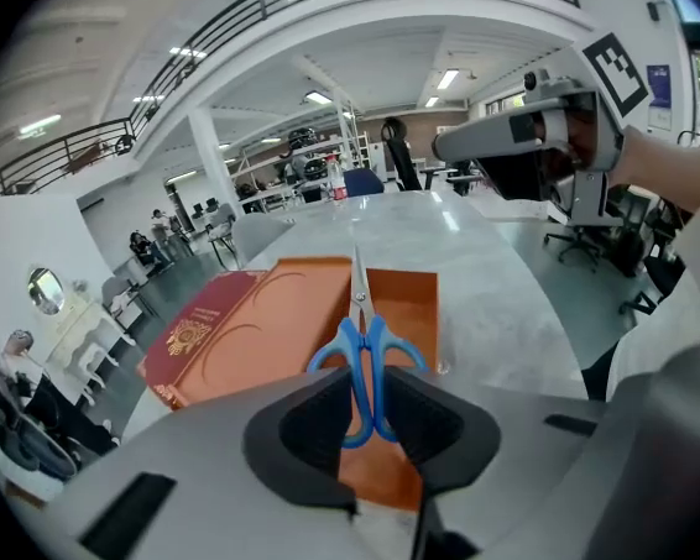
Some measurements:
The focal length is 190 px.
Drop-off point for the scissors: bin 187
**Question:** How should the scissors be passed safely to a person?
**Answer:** Handles first, with blades closed

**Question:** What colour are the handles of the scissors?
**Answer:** Blue

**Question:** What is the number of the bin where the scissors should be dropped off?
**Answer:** The scissors should be dropped off at bin 187.

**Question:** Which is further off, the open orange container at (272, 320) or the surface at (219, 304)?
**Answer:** The surface at (219, 304).

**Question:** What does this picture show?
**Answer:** A gripper holds a pair of scissors over an open box on a table in a large, busy indoor workspace.

